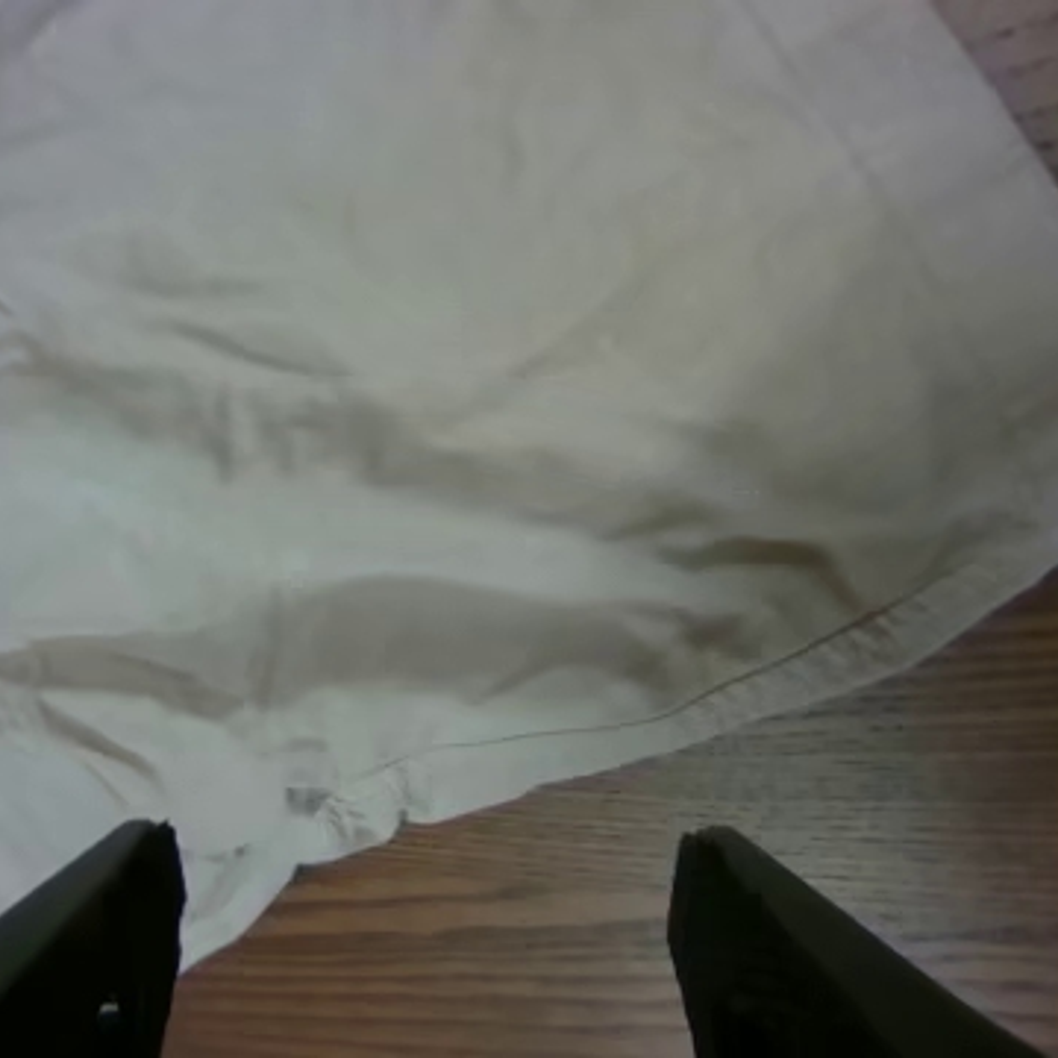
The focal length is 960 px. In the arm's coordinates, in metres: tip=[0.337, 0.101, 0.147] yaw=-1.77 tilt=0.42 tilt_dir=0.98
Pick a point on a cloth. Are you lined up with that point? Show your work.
Cloth: pixel (462, 383)
Spot straight below the gripper: (671, 510)
Offset right in the picture ≈ -0.056 m
Offset up in the picture ≈ 0.029 m
Picture right, in the arm's axes = (cos(yaw), sin(yaw)) = (cos(-1.77), sin(-1.77)) = (-0.198, -0.980)
Picture up, in the arm's axes = (-sin(yaw), cos(yaw)) = (0.980, -0.198)
Move = offset right × picture right + offset up × picture up = -0.056 × (-0.198, -0.980) + 0.029 × (0.980, -0.198) = (0.040, 0.049) m
Target = tip + move = (0.337, 0.101) + (0.040, 0.049) = (0.377, 0.150) m
Length of the move = √(0.040² + 0.049²) = 0.063 m
Lined up (within 0.02 m)? 0.063 ≥ 0.02, so no
